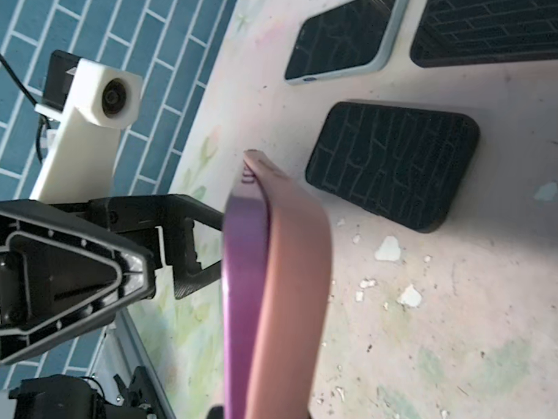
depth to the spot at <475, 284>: 24 centimetres
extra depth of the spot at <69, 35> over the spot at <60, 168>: 40 centimetres
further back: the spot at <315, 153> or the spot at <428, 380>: the spot at <315, 153>
